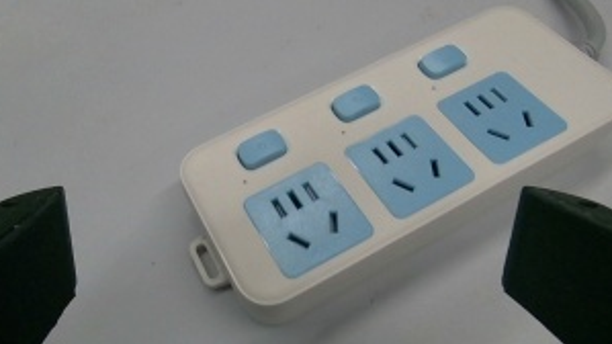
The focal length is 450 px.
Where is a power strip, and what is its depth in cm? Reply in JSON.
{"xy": [353, 173], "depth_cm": 16.0}
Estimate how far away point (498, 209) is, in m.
0.178
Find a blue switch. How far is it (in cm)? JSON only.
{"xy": [445, 60], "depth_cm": 18.0}
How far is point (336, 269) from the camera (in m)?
0.143
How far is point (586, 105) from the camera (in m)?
0.164
